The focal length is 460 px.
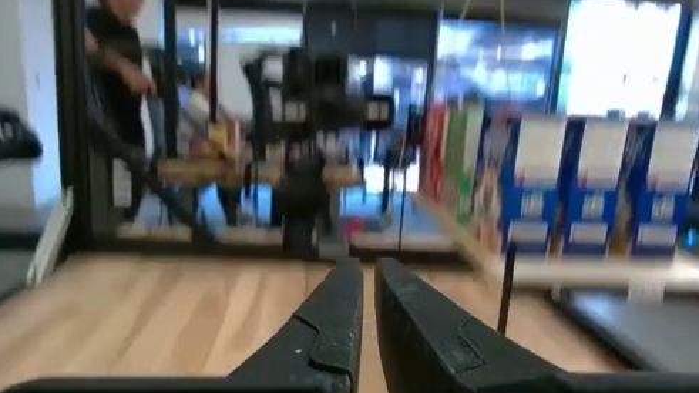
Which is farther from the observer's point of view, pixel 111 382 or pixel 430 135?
pixel 430 135

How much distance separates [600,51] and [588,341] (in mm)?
4502

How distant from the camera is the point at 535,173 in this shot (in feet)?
1.221

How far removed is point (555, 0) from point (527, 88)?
81.6 centimetres

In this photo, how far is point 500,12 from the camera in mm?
4334

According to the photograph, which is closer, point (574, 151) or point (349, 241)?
point (574, 151)

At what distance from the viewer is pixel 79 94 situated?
68.4cm

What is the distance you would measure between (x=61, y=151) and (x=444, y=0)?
4239 mm

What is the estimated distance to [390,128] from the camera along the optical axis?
0.672 m

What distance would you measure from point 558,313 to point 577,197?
0.318 metres

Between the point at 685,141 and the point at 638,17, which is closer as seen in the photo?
the point at 685,141

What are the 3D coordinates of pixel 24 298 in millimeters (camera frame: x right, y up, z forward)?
(-419, -131, 573)

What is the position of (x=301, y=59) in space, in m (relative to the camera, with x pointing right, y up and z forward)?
(-0.070, 0.196, 0.662)

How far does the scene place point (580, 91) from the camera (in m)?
4.372

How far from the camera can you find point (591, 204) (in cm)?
38.1

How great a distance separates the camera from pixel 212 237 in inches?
29.72

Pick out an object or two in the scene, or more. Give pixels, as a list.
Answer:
- person (114, 36)

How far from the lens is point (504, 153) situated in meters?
0.379
